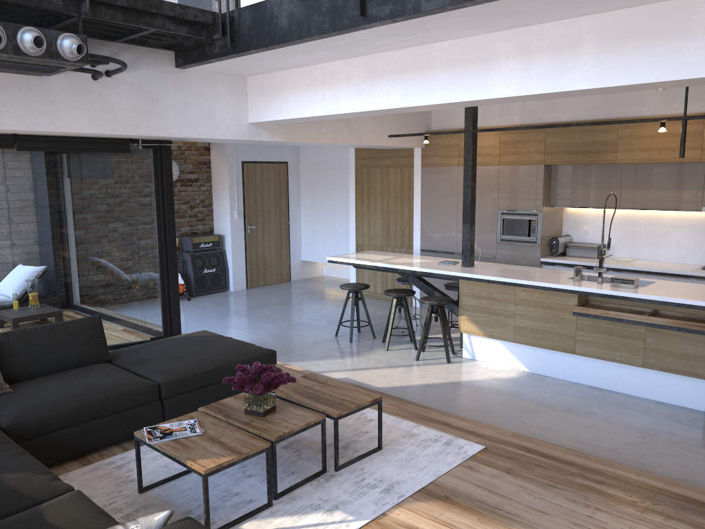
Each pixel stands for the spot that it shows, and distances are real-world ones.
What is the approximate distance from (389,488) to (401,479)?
12 cm

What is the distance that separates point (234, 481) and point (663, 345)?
3584 mm

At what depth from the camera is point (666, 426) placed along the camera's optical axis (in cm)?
462

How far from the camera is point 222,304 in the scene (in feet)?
29.8

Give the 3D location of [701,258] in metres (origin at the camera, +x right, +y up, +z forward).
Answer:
(3.89, 0.17, 6.80)

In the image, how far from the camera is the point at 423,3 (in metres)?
3.67

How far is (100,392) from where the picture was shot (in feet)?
12.6

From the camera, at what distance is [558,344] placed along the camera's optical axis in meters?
5.57

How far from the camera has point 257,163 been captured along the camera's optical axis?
10.2 m

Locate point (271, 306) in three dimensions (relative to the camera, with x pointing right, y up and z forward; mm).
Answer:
(-1181, -481, 8909)

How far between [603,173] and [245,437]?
553cm

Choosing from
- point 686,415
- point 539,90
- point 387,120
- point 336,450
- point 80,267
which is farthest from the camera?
point 387,120

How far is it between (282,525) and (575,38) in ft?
11.1

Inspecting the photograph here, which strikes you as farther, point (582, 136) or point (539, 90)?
point (582, 136)

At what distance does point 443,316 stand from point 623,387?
1.79m

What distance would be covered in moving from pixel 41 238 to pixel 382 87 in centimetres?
341

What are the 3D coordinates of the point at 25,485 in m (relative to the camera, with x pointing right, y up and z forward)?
(-1.42, -0.92, 2.66)

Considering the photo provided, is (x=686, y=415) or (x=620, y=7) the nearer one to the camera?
(x=620, y=7)

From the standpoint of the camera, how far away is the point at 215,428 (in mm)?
3284

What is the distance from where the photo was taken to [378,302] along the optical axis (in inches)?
359

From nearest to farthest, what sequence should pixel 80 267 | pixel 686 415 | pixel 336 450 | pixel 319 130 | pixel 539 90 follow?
pixel 336 450 < pixel 539 90 < pixel 686 415 < pixel 80 267 < pixel 319 130

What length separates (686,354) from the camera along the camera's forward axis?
4.85 metres

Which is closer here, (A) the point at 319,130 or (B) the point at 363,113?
(B) the point at 363,113
